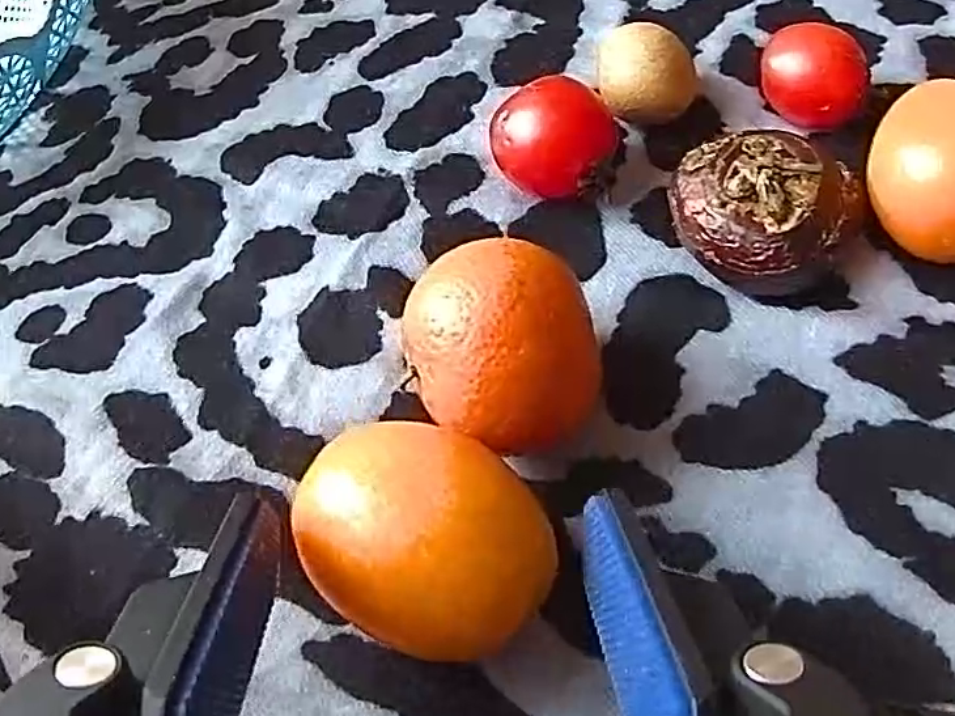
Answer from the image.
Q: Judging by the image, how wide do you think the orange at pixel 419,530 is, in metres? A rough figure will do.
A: Around 0.04 metres across.
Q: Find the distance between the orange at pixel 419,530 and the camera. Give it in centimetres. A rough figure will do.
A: About 12 centimetres from the camera.
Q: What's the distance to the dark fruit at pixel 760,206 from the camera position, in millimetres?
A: About 153 millimetres from the camera.
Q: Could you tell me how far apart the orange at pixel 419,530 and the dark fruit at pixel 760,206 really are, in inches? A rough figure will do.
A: Around 4 inches.
